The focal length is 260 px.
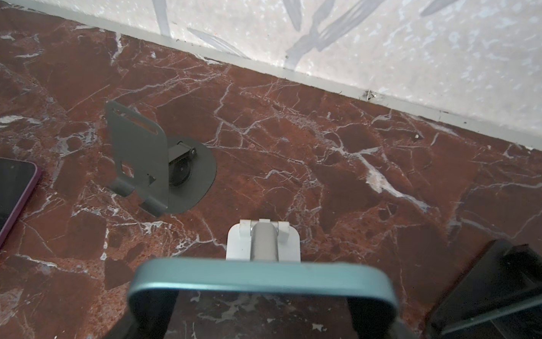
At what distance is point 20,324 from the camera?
20.5 centimetres

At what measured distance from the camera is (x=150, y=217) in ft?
0.823

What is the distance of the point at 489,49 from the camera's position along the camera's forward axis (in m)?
0.283

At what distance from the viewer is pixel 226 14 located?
0.338m

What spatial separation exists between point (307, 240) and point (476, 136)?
238 mm

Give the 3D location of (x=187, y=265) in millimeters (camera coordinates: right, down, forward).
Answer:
(-21, 23, 65)

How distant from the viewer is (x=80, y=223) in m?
0.244

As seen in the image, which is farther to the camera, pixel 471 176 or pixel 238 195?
pixel 471 176

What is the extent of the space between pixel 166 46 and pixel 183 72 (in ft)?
0.252

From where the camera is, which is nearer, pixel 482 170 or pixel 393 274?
pixel 393 274

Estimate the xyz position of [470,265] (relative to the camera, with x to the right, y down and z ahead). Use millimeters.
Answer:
(182, 81, 252)

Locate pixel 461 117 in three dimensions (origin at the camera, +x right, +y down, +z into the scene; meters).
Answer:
(0.247, -0.065, 0.349)

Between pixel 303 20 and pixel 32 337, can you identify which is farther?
pixel 303 20

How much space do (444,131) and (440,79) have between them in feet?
0.204

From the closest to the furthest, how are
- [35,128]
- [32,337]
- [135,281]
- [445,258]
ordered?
[135,281] < [32,337] < [445,258] < [35,128]

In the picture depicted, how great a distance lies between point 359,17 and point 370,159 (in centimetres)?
15.3

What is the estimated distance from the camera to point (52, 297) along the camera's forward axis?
215mm

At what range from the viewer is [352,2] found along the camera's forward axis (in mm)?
284

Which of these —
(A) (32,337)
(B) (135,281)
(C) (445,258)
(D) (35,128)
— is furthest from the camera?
(D) (35,128)

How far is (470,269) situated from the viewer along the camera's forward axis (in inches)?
9.51

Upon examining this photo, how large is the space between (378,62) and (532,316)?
0.267 meters

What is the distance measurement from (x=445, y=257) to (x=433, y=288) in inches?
1.24

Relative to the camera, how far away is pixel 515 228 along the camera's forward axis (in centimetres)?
27.1
